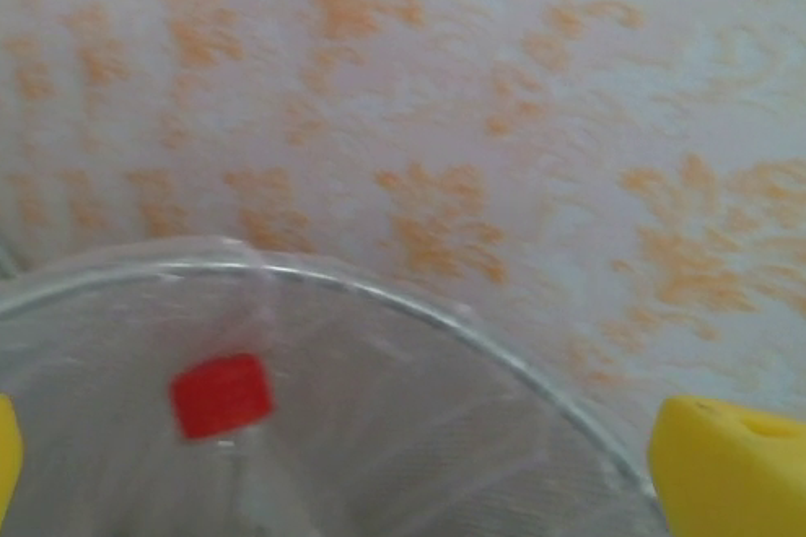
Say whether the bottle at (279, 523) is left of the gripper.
yes

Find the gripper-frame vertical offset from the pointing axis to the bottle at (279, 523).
133 millimeters down

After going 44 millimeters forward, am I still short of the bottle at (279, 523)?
yes

